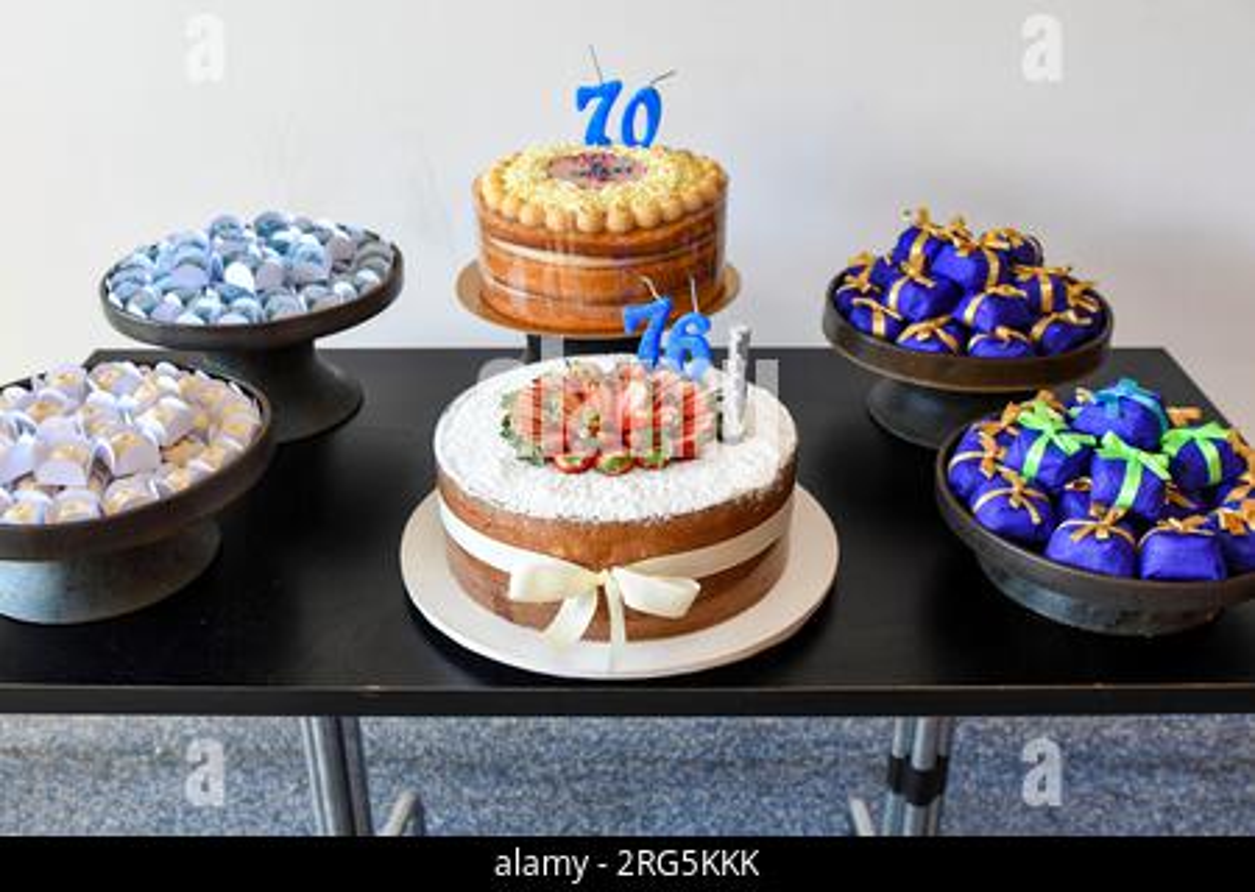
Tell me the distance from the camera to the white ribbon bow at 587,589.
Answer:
1.31 m
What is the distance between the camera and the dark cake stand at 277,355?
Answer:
1.61 m
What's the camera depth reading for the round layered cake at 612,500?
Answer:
1.31 m
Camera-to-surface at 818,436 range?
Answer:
1.64 m
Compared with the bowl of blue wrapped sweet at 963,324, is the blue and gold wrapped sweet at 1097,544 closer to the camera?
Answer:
yes
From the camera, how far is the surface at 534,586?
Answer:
1.30 m
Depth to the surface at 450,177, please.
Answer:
2.02 m
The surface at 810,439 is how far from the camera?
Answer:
1.63 m
